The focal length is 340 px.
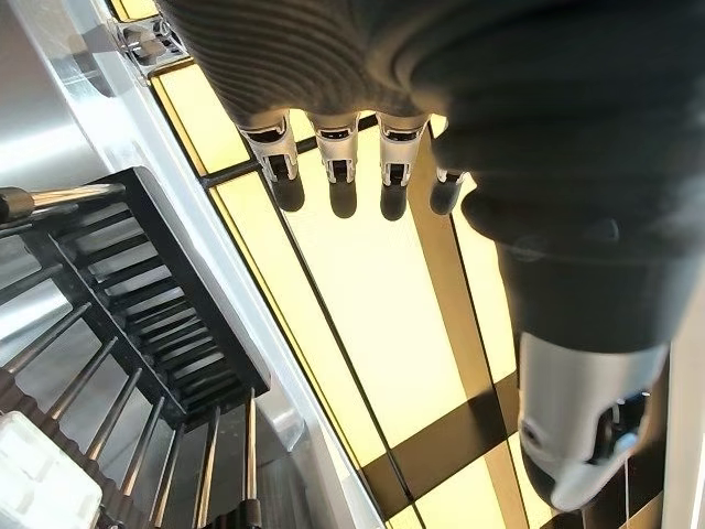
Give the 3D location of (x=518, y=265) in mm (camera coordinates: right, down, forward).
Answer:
(29, -4, 63)

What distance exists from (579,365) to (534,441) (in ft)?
0.087

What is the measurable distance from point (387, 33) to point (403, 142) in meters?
0.082

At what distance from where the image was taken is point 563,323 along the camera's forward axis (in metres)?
0.063

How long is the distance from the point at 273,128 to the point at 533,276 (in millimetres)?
84

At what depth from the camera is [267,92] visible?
7.8 centimetres

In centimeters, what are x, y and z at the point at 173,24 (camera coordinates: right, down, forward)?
(-3.7, -5.1, 6.8)

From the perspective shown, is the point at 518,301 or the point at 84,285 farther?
the point at 84,285

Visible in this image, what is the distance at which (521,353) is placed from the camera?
74 mm

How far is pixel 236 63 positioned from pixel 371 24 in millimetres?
31

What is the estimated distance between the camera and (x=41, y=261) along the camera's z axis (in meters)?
0.250

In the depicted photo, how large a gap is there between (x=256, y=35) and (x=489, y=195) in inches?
2.04

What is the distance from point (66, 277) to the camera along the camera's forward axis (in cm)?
25.7

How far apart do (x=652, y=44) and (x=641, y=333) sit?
0.043m

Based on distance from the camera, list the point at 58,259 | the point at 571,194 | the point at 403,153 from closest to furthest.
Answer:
the point at 571,194 < the point at 403,153 < the point at 58,259

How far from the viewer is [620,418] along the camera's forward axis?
6.8cm

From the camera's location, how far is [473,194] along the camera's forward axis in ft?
0.217

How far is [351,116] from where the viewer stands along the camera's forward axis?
91 mm

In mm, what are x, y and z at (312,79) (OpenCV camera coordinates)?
(-10, -43, 72)

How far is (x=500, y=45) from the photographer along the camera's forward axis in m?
0.048

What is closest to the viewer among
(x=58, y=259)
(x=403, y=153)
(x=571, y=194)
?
(x=571, y=194)

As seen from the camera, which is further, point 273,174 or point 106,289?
point 106,289

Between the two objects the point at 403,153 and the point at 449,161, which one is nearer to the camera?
the point at 449,161
